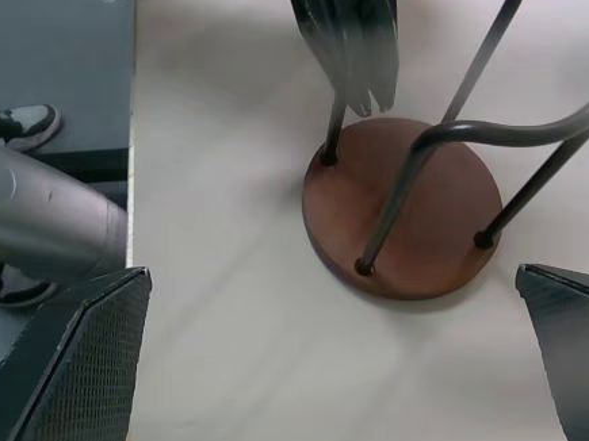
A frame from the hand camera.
Question: what's the real distance the spot at pixel [394, 405] to the spot at pixel [44, 384]
Roughly is fine.
Answer: ~201 millimeters

Question: Which is nearer in depth, the spot at pixel [550, 329] or the spot at pixel [352, 295]?
Answer: the spot at pixel [550, 329]

Question: Compute the depth of the spot at pixel [194, 318] in camera coordinates. Roughly is fine.
Answer: ~254 millimeters

